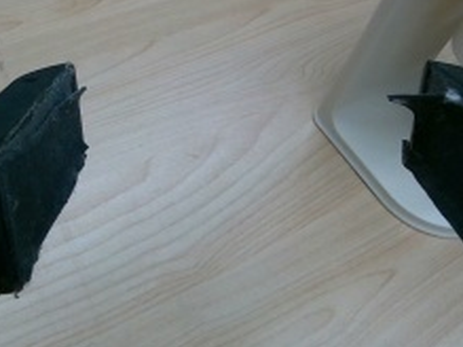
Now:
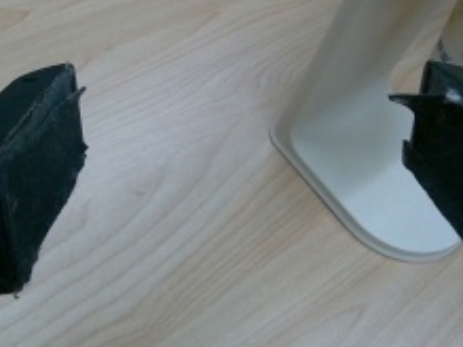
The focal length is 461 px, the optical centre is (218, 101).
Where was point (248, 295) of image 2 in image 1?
[288, 250]
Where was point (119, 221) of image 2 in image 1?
[177, 177]
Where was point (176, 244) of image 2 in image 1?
[226, 201]
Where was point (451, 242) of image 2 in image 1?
out of view
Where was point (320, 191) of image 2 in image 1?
[357, 168]
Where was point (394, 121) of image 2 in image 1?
hidden
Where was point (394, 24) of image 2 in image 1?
[433, 13]
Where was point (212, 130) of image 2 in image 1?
[261, 108]
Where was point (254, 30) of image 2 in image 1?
[302, 26]
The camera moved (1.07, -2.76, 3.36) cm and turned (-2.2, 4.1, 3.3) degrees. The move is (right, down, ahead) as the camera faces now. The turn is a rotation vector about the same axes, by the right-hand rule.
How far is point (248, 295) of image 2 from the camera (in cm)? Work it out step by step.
Match in image 1: (288, 250)
Lens distortion: small
Without the rotation = (288, 250) rotated by (2.2, -4.1, -3.3) degrees = (262, 226)
Parallax in y = 226 − 295 = -69 px
Pixels from centre = 226 − 101 = 125 px
Depth = (focal length × move down − pixels from centre × move ahead) ÷ parallax = (461 × (-2.76) − 125 × 3.36) ÷ (-69) = (-1272.36 − 420) ÷ (-69) = -1692.36 ÷ (-69) = 24.5 cm
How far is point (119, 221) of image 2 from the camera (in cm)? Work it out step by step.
Match in image 1: (177, 177)
Lens distortion: small
Without the rotation = (177, 177) rotated by (2.2, -4.1, -3.3) degrees = (148, 163)
Parallax in y = 163 − 221 = -58 px
Pixels from centre = 163 − 101 = 62 px
Depth = (focal length × move down − pixels from centre × move ahead) ÷ parallax = (461 × (-2.76) − 62 × 3.36) ÷ (-58) = (-1272.36 − 208.32) ÷ (-58) = -1480.68 ÷ (-58) = 25.5 cm
